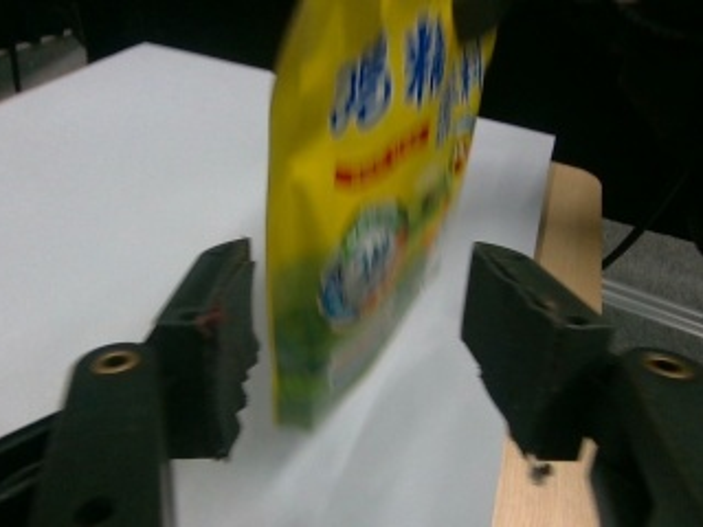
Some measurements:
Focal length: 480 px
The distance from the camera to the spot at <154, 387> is 6.4 cm.
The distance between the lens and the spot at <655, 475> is 5.9 cm.
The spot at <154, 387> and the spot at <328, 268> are 7.2 cm apart.
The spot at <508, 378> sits 8.8 cm from the camera.
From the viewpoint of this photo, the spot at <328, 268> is 13.1 cm away.
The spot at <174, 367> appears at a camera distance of 7.4 cm.
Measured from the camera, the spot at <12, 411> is 21.3 cm away.
